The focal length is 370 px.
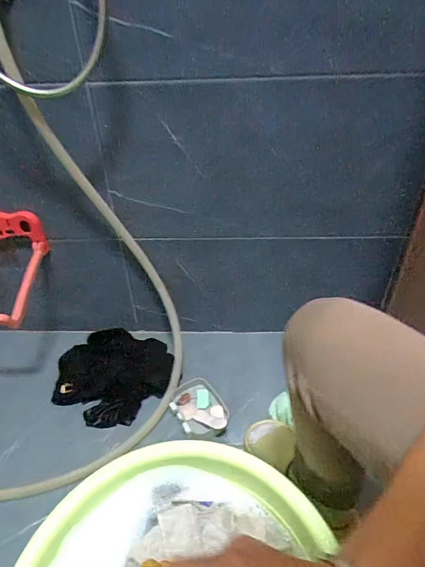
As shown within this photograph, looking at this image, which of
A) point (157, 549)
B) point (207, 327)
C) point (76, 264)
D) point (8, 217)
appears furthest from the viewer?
point (207, 327)

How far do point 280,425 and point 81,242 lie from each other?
1.902ft

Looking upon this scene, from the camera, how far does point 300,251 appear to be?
2.763ft

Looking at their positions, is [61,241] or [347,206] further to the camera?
[61,241]

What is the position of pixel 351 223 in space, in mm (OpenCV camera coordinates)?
(291, -126, 779)

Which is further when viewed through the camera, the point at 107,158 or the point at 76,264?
the point at 76,264

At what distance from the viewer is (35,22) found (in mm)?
569

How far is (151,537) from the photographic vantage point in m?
0.469

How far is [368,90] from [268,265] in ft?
1.454

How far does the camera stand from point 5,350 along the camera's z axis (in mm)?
961

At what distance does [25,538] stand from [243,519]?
382mm

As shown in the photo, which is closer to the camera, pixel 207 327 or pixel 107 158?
pixel 107 158

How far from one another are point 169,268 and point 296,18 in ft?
2.104

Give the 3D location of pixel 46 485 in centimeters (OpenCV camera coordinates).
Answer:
(-30.1, 36.7, 67.7)

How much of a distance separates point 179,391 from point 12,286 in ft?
1.685

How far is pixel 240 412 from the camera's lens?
2.625 feet

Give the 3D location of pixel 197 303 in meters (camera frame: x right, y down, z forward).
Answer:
(-0.040, 0.051, 0.954)

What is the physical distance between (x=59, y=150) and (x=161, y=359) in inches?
19.09

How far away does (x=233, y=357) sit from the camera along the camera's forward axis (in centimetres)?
93.2

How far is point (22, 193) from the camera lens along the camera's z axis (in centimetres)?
76.5

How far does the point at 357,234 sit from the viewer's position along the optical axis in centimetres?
80.4

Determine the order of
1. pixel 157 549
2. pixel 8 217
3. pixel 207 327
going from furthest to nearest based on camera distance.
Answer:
pixel 207 327 > pixel 8 217 > pixel 157 549

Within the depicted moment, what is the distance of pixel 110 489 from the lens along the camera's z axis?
52.7cm
